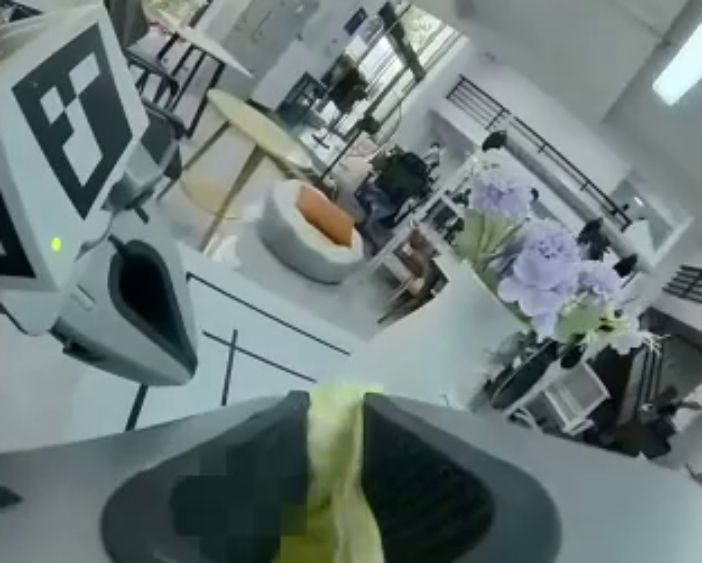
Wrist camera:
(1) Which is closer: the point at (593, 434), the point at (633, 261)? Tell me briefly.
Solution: Going with the point at (633, 261).
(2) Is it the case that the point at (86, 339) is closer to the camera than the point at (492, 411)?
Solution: Yes
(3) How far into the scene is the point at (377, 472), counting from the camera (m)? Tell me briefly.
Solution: It's 0.11m away.
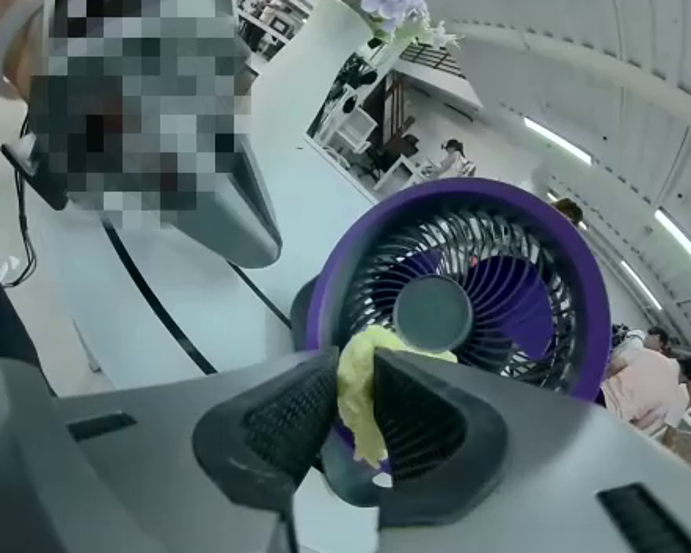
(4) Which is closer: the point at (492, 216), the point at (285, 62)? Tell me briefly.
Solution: Going with the point at (492, 216).
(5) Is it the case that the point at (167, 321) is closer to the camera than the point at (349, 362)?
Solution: No
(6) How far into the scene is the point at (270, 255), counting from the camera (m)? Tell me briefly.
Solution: It's 0.14m away.
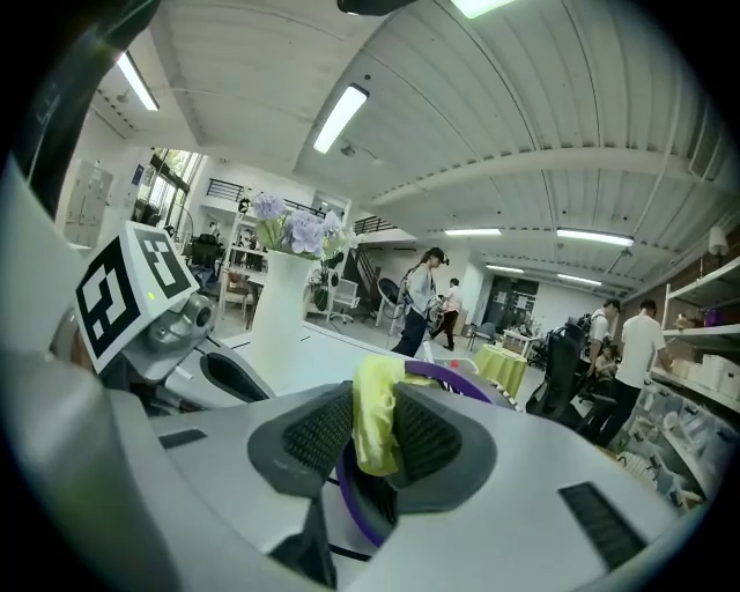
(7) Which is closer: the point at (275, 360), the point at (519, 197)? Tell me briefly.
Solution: Going with the point at (275, 360).
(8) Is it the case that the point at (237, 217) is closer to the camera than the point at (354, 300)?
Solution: Yes
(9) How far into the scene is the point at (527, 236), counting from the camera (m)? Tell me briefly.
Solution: It's 2.75m away.
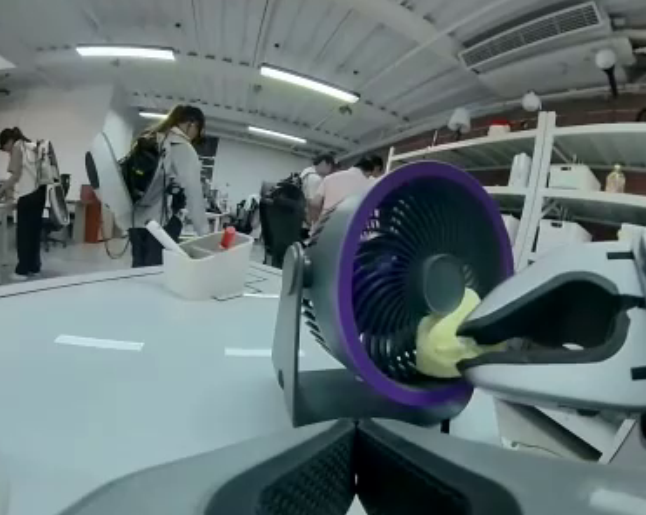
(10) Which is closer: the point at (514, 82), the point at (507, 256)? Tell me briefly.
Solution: Going with the point at (507, 256).
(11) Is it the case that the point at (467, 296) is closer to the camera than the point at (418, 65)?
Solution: Yes
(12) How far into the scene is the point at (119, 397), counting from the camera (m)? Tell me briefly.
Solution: It's 0.15m away.
